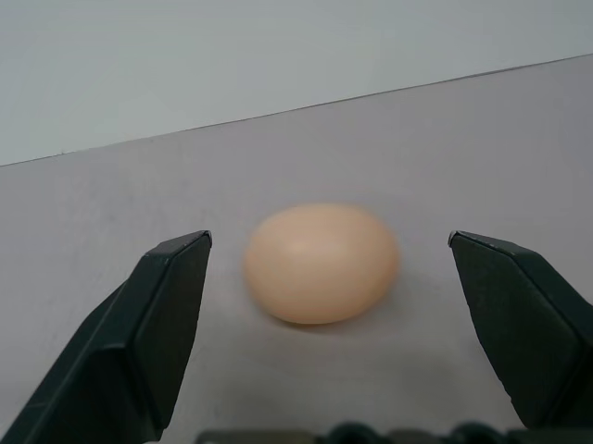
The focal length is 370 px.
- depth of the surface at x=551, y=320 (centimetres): 6.3
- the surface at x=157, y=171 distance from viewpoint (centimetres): 16.5
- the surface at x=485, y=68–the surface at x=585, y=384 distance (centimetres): 22.4
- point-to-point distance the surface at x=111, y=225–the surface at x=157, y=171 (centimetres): 3.3
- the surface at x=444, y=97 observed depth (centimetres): 20.9
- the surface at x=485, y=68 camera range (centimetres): 23.0
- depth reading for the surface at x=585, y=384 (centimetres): 5.9
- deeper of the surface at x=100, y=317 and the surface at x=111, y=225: surface at x=111, y=225
